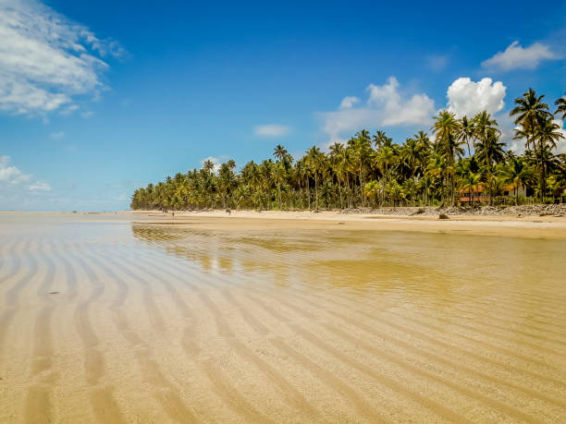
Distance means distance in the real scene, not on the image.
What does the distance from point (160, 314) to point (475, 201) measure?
275 ft

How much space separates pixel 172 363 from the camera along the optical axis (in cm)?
345

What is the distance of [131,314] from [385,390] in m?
3.93

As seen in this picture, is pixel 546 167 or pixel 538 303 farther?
pixel 546 167

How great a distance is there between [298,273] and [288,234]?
13735 millimetres

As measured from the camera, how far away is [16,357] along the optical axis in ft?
11.8

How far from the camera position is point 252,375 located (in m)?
3.19

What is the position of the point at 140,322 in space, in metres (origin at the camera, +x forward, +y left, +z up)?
(4.78, 2.04, -1.59)

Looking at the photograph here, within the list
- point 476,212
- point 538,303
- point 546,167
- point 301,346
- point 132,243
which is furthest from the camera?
point 546,167

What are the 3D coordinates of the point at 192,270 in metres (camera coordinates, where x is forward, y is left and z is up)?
(8.83, 2.38, -1.54)

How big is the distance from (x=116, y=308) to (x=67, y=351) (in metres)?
1.70

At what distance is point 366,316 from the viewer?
16.5 ft

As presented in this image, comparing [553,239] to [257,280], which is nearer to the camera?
[257,280]

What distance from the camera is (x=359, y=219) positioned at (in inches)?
1848

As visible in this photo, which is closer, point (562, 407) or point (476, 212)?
point (562, 407)

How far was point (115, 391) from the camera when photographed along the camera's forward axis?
2920 mm

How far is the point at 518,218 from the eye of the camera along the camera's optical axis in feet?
121

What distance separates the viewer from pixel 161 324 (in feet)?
15.4

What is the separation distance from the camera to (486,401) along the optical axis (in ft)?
8.93

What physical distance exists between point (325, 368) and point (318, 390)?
1.40 feet

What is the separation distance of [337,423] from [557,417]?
165cm

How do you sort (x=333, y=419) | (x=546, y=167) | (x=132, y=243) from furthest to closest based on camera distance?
1. (x=546, y=167)
2. (x=132, y=243)
3. (x=333, y=419)

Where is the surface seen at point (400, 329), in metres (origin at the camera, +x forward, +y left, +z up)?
(4.44, -1.57, -1.56)
